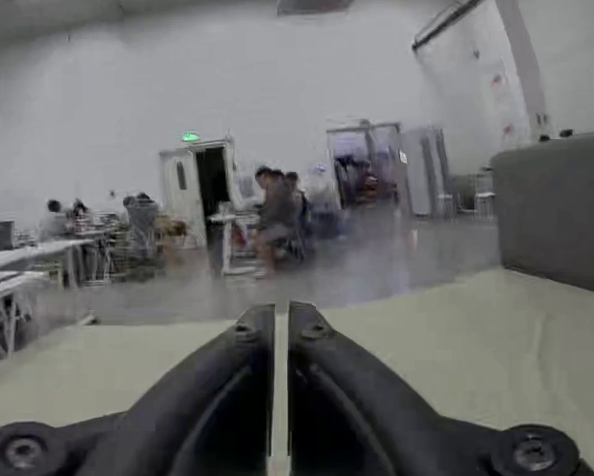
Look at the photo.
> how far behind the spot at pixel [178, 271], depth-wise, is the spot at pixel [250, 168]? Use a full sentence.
Along the optical axis, the spot at pixel [250, 168] is offset behind the spot at pixel [178, 271] by 181cm.
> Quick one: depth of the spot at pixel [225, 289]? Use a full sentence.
Measured from the camera, the spot at pixel [225, 289] is 399cm away.
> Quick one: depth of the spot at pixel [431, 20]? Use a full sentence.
The camera's distance to the spot at pixel [431, 20] comes out to 704cm.
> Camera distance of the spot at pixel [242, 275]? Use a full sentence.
Relative to the camera, the spot at pixel [242, 275] sits at a depth of 456cm.
